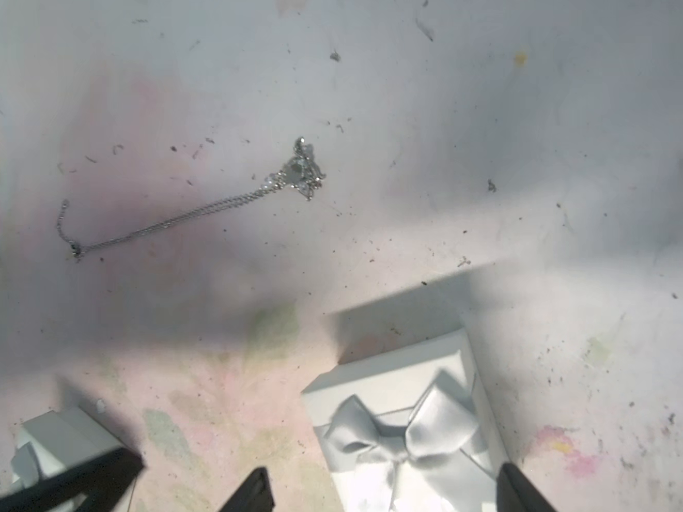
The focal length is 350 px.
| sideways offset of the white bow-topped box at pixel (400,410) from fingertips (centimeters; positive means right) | +0.9 |
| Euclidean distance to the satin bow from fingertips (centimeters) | 4.0 |
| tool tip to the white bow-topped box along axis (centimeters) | 3.8 |
